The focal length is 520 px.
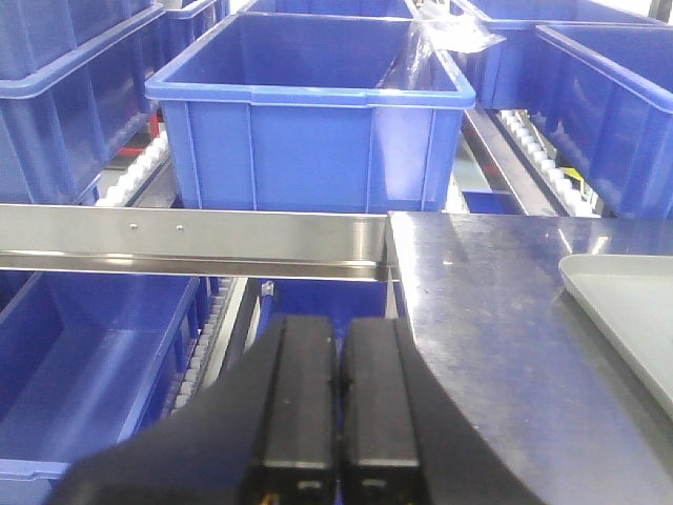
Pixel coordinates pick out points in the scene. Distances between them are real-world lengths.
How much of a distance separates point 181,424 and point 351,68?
0.954 m

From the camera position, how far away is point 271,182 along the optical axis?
0.615 m

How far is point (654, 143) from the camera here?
1.945 feet

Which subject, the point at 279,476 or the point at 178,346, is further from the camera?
the point at 178,346

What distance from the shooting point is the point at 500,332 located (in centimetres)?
40.0

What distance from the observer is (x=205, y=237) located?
0.650m

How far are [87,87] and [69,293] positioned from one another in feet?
1.962

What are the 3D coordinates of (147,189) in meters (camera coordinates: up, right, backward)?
(0.057, -0.256, -0.754)

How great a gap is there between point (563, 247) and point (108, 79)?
2.146 feet

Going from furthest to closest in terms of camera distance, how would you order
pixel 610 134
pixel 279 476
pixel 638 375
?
pixel 610 134 > pixel 638 375 > pixel 279 476

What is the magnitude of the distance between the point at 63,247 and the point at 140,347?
0.565 m

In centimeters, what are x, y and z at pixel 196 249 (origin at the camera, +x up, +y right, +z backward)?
(-2.6, -16.4, -66.1)

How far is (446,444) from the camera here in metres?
0.076

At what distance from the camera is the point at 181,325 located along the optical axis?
1139 millimetres

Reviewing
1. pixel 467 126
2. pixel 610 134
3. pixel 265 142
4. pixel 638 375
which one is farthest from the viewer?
pixel 467 126

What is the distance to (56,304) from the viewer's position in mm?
1142

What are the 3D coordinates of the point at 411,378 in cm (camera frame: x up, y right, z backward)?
(-2.7, 1.6, -9.4)

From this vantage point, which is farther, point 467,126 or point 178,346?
point 178,346

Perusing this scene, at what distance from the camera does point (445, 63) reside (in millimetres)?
677

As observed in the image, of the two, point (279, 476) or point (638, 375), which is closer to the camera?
point (279, 476)

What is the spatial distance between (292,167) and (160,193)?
0.764 feet

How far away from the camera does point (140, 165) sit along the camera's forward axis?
79.8 cm

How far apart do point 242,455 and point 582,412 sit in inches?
12.88
